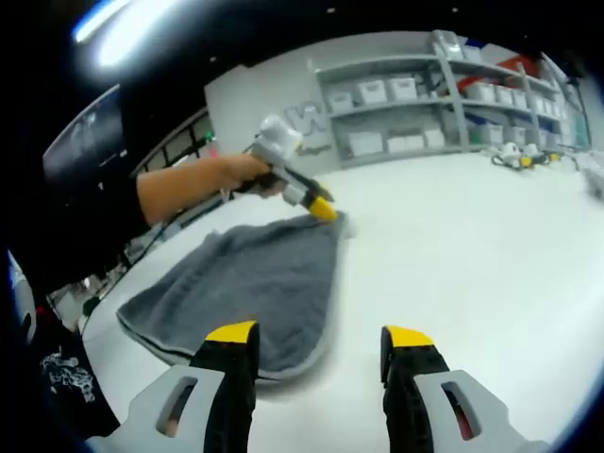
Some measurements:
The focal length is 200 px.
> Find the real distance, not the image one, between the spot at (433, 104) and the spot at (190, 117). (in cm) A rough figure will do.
425 cm
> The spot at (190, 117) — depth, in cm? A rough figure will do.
288 cm
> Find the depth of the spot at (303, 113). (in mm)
2385 mm
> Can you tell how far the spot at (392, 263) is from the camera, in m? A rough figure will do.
0.21 m
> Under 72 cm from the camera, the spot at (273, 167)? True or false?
true
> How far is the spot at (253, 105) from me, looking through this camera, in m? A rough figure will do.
2.33 m
